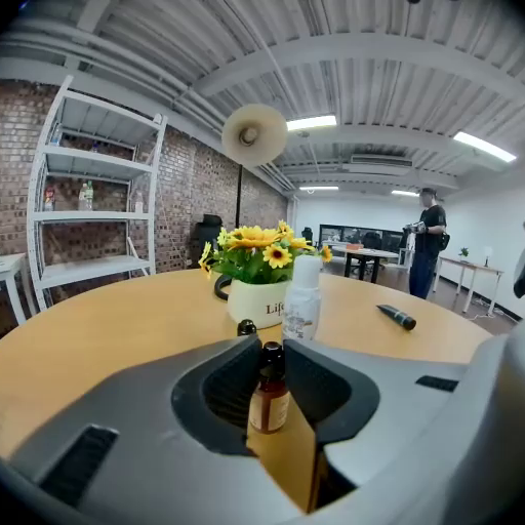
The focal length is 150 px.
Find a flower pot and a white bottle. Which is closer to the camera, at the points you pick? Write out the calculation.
Flower pot: at (256, 303), depth ≈ 24.3 cm
White bottle: at (303, 300), depth ≈ 14.5 cm
Compare the depths: 14.5 < 24.3
Closer to the camera: white bottle
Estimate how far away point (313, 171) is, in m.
4.04
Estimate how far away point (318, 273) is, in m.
0.15
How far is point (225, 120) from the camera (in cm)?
183.4
